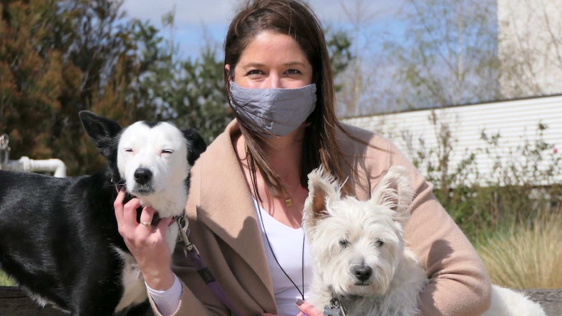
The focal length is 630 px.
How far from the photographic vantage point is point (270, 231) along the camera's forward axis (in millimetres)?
3250

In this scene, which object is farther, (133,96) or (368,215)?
(133,96)

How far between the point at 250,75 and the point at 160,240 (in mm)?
1047

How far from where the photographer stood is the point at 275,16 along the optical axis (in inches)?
127

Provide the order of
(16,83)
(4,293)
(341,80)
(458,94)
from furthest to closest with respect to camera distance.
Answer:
(458,94) → (341,80) → (16,83) → (4,293)

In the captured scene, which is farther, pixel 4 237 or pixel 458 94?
pixel 458 94

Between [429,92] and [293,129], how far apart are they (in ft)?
71.0

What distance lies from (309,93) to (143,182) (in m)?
1.08

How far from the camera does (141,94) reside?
38.9ft

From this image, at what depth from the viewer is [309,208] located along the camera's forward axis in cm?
287

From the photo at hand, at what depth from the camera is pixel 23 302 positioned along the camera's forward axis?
3.39 m

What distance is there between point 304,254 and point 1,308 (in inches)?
65.2

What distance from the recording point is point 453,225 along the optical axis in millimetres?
3012

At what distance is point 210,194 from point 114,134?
602 mm

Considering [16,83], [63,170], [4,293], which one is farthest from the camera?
[16,83]

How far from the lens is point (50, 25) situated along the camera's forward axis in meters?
10.4

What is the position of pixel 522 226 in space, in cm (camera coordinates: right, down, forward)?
(300, 85, 783)

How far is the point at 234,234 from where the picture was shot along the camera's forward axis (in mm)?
3061

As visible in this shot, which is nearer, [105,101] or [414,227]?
[414,227]

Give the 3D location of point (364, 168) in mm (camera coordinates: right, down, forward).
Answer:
(427, 54, 3234)

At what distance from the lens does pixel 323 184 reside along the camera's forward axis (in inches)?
110

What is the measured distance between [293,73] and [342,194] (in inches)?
26.5

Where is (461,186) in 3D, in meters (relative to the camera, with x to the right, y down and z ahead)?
(2.67, 0.42, 9.31)
